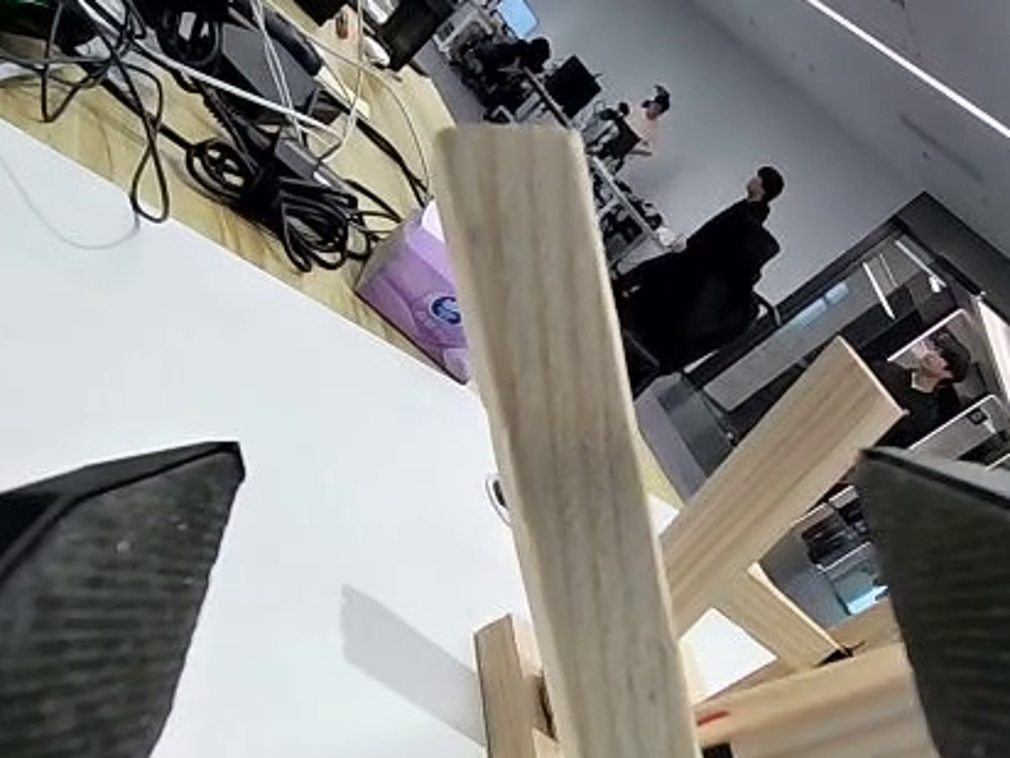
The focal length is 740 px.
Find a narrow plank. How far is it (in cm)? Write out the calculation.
Position in the image: (518, 192)
Opposite edges: (527, 584), (657, 558)
Apparent span = √((657 − 527)² + (584 − 558)²) = 133 px
Real span ≈ 1.6 cm
Depth = focal length × real span / apparent span = 740 × 1.6 / 133 = 8.9 cm
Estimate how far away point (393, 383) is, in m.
0.549
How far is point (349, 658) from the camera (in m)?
0.330
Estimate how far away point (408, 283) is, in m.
0.594
